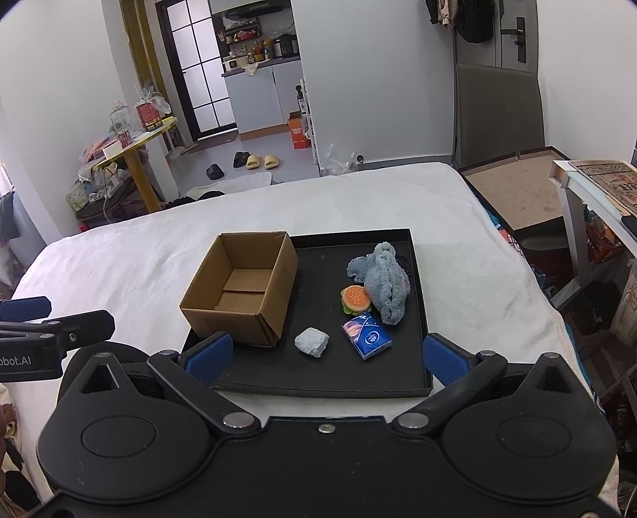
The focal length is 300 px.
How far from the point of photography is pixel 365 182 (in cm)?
87.3

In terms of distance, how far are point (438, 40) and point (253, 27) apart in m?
2.106

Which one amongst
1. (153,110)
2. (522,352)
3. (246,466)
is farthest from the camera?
(153,110)

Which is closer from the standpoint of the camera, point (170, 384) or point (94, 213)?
point (170, 384)

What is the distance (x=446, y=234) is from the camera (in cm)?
63.4

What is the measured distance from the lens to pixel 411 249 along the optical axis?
1.912 feet

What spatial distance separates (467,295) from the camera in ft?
1.635

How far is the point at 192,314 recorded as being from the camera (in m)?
0.446

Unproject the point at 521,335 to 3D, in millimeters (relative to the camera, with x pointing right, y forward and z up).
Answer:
(327, 410, -122)

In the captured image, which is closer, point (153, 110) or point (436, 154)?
point (153, 110)

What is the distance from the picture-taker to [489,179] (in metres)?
0.794

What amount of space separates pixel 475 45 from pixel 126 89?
6.824ft

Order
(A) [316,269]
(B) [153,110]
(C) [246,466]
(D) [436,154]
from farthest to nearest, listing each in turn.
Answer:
(D) [436,154] > (B) [153,110] > (A) [316,269] > (C) [246,466]

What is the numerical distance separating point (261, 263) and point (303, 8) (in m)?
1.543

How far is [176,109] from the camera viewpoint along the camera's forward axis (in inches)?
112.29

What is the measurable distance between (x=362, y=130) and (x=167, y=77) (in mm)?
2603

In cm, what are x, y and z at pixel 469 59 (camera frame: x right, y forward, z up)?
(79.4, 123.1, 113.6)

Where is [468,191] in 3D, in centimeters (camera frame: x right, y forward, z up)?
(38.8, 73.4, 19.5)

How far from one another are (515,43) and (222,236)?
4.326 ft

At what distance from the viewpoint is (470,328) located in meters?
0.450

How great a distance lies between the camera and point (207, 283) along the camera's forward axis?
0.540m

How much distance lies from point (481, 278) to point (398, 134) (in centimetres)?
150.2
